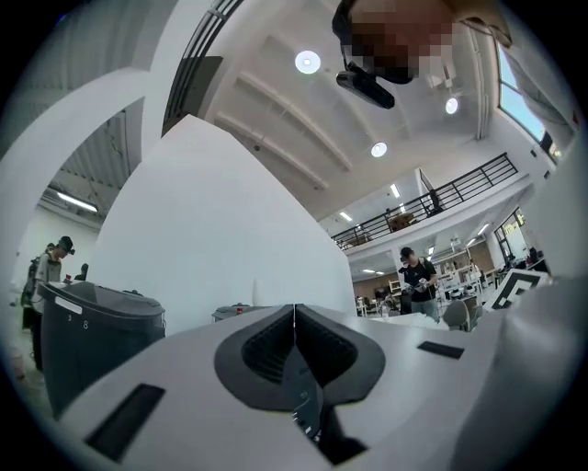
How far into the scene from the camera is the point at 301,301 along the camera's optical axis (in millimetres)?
1688

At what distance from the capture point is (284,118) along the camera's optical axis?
349.6cm

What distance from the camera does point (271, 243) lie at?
172.1cm

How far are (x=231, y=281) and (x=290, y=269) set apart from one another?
78.3 cm

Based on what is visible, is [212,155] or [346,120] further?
[346,120]

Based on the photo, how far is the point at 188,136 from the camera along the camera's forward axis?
1.355 m

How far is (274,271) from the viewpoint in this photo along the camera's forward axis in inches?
61.77

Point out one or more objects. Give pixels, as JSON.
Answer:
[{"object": "distant person", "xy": [418, 280]}, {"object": "dark bin", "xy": [92, 339]}]

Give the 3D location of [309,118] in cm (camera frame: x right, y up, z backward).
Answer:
(51.5, 381.2, -360.2)

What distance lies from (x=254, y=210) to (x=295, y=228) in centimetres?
75.0

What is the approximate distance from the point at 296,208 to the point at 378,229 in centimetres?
350.9

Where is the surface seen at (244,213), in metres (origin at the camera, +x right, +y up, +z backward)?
(-0.574, 0.288, -1.596)

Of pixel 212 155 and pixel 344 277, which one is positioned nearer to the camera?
pixel 212 155

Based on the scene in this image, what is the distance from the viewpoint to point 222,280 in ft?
3.769

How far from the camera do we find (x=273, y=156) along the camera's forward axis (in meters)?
4.549

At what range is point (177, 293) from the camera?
86.0 cm

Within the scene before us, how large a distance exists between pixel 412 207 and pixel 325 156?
357.2 centimetres

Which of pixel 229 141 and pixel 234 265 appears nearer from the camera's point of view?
pixel 234 265
